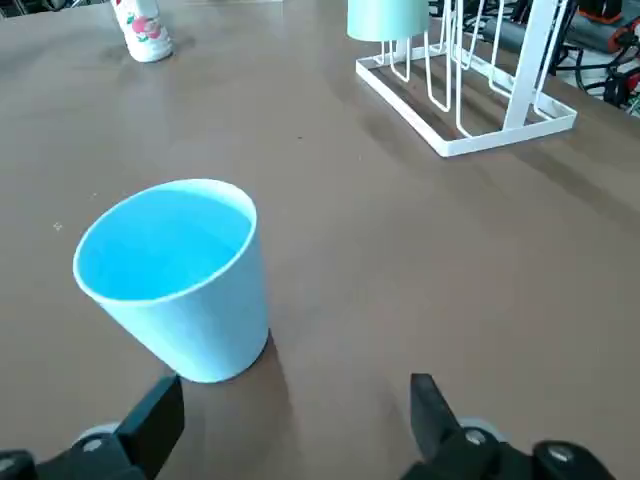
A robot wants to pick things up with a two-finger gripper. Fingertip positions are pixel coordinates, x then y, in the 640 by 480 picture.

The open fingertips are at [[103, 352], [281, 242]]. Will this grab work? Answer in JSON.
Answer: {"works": true}

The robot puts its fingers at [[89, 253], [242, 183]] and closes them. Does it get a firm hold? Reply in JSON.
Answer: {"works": false, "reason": "slips"}

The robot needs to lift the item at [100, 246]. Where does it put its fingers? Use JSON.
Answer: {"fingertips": [[89, 322], [272, 235]]}

